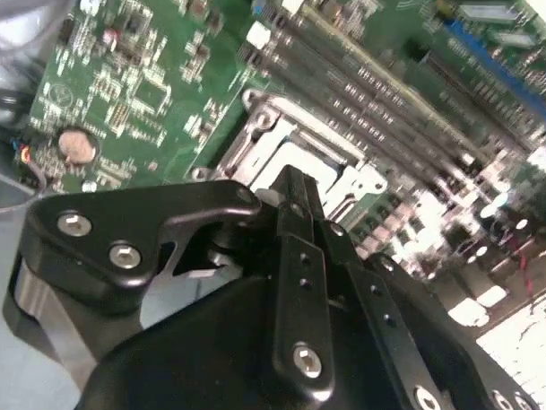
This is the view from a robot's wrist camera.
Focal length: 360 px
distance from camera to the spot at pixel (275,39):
175 millimeters
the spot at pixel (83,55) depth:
183 millimeters
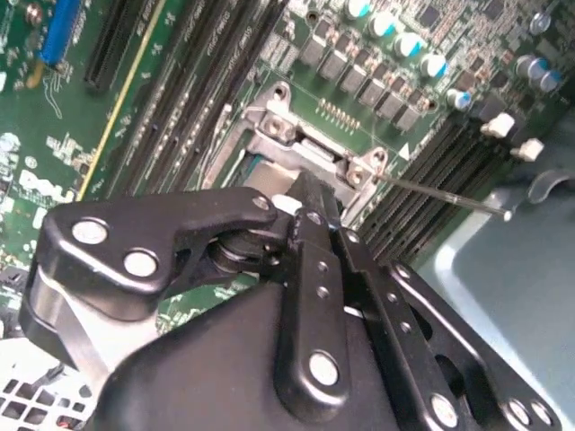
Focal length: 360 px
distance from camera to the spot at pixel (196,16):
142 millimeters
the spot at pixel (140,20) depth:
142 millimeters
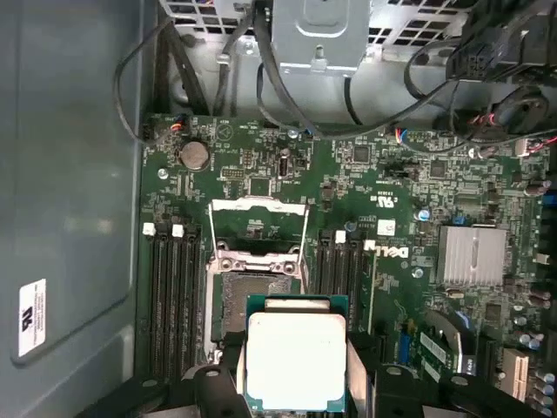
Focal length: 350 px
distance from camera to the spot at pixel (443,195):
260 millimeters
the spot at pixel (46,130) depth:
152 millimeters
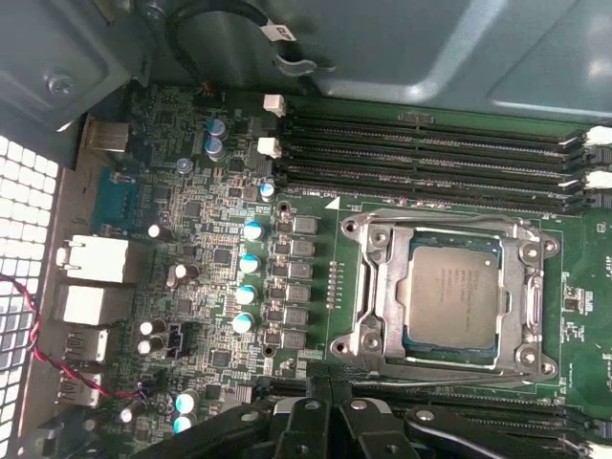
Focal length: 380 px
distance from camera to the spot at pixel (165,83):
190 millimeters
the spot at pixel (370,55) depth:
162 millimeters
